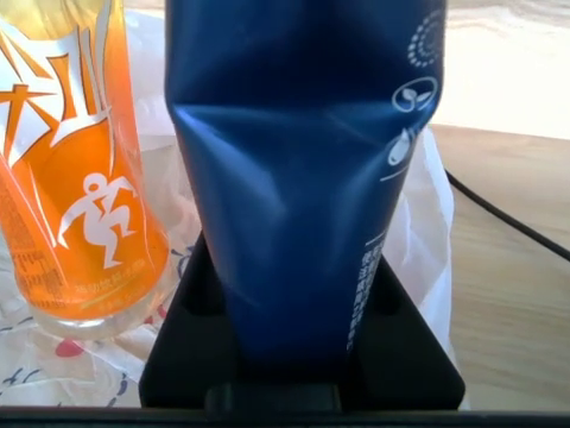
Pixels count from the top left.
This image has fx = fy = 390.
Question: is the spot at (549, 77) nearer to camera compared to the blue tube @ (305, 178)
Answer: No.

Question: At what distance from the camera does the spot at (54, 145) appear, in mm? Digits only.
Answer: 121

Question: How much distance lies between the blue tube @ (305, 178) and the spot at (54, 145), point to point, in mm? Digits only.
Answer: 109

